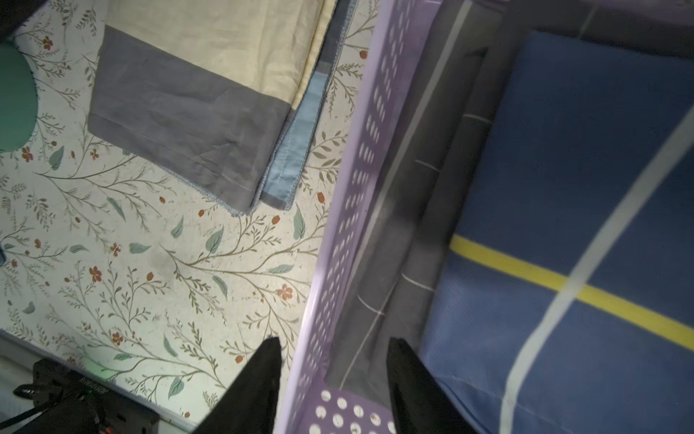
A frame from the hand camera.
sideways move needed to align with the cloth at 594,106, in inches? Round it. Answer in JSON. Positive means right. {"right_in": 5}
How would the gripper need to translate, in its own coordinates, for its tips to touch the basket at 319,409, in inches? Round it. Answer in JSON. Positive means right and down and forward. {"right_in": -1, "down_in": 5, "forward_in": 2}
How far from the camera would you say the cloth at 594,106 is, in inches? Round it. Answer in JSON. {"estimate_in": 5}
